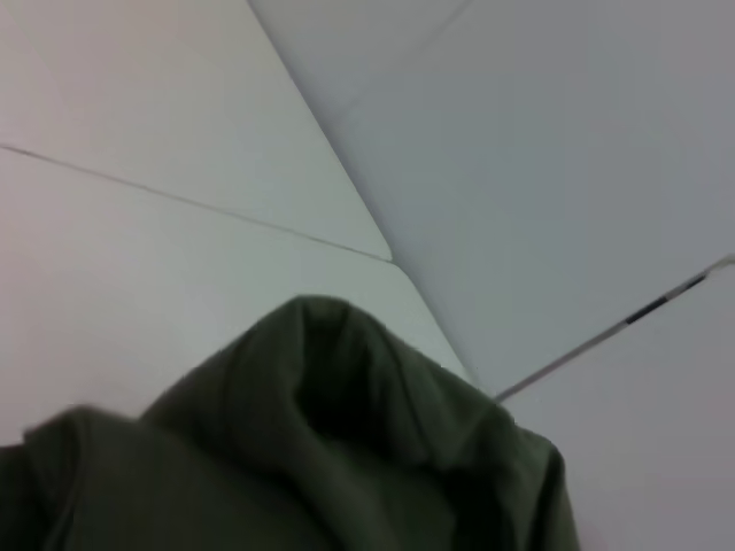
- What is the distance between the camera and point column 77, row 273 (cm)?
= 32.8
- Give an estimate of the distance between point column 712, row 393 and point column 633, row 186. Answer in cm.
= 19.2
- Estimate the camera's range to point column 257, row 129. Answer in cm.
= 63.6
